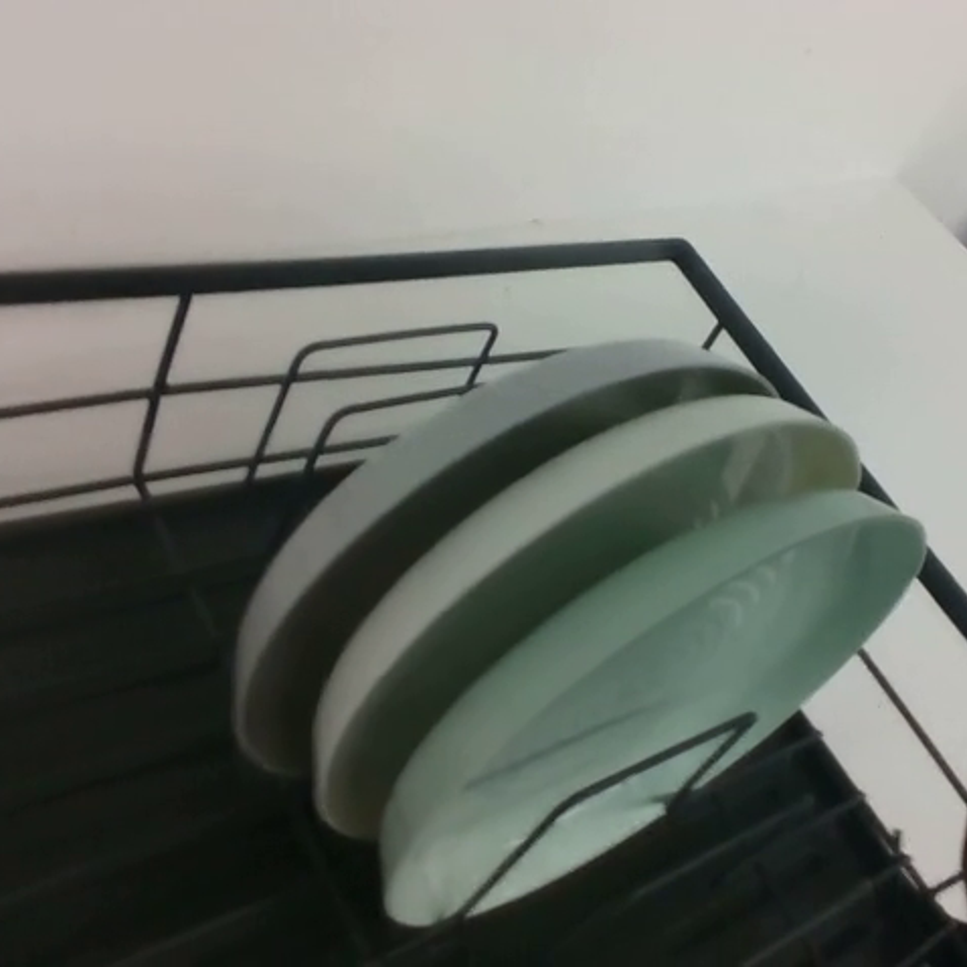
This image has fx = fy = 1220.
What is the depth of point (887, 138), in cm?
75.6
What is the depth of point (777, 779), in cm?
48.3
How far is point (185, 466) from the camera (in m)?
0.479
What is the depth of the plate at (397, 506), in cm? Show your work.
Actual size ≈ 14.9 cm
Edges: (235, 699), (673, 342)
Apparent size = √((673 − 235)² + (699 − 342)²) = 565 px
Depth = focal length × actual size / apparent size = 1220 × 14.9 / 565 = 32.2 cm
